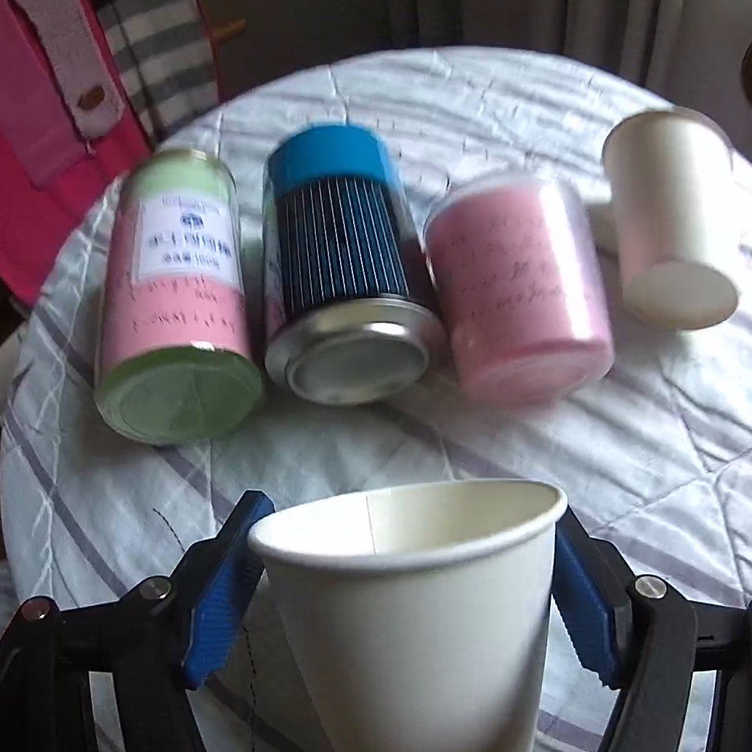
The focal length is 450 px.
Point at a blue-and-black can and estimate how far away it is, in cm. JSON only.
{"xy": [354, 327], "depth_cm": 13.7}
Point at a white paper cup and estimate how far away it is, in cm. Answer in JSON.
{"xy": [665, 160], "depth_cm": 15.2}
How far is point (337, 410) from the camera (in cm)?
17.9
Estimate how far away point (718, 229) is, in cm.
14.1
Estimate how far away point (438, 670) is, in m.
0.07
